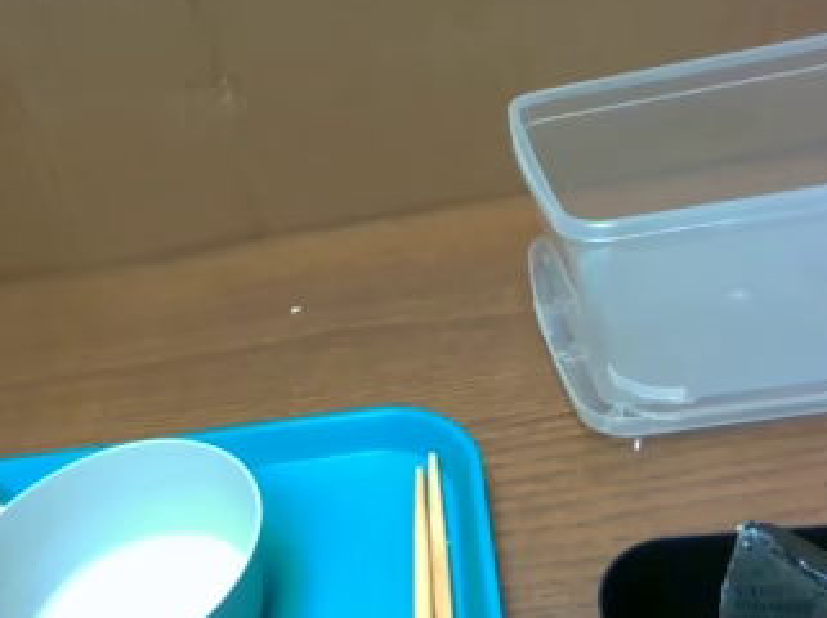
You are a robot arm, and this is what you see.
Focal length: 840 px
Q1. Is the gap between the fingertips and the bowl at [99, 614] smaller than 0.2 meters? Answer yes or no.
A1. No

